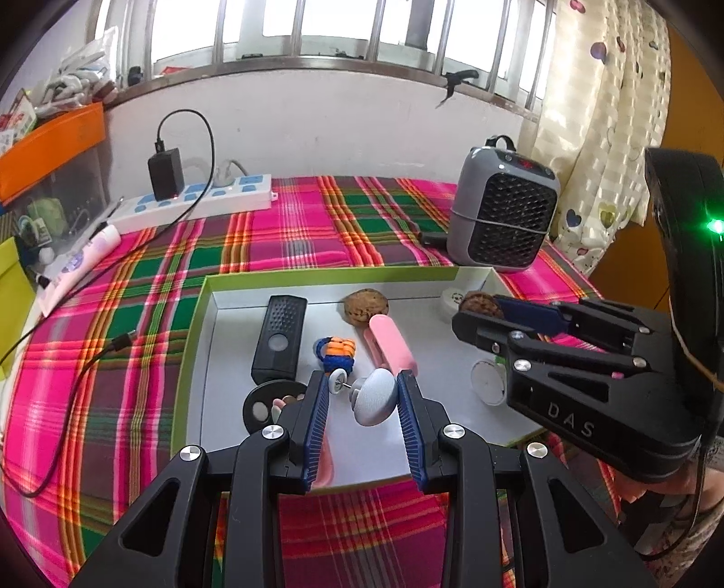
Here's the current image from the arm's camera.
The nearer to the camera, of the spot at pixel <204, 330> and the spot at pixel <318, 264>, is the spot at pixel <204, 330>.
Straight-line distance, the spot at pixel <204, 330> to the spot at pixel <318, 264>: 4.9 inches.
The estimated distance from the spot at pixel <477, 97> to the spot at pixel <564, 315> is 21.7 inches.
The distance between the lens and the spot at pixel <564, 315> is 5.2 inches.
The distance from the camera to the spot at pixel <477, 97> is 16.8 inches.
The spot at pixel <493, 288> is at a depth of 9.0 inches.
